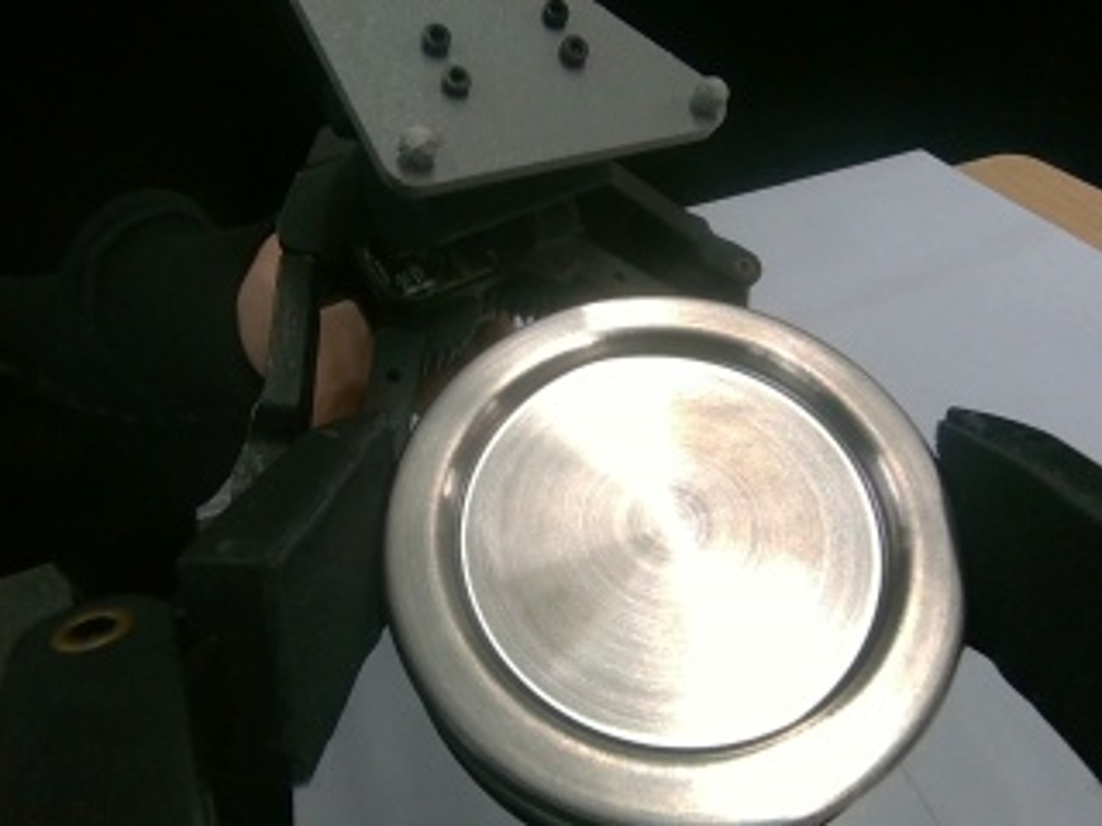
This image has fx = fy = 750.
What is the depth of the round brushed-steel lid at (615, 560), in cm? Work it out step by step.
True span ≈ 5.8 cm
Opposite edges: (387, 560), (952, 560)
Apparent span = 952 - 387 = 565 px
Depth = focal length × true span / apparent span = 750 × 5.8 / 565 = 7.7 cm
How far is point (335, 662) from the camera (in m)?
0.071
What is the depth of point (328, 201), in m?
0.153
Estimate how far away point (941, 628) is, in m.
0.073
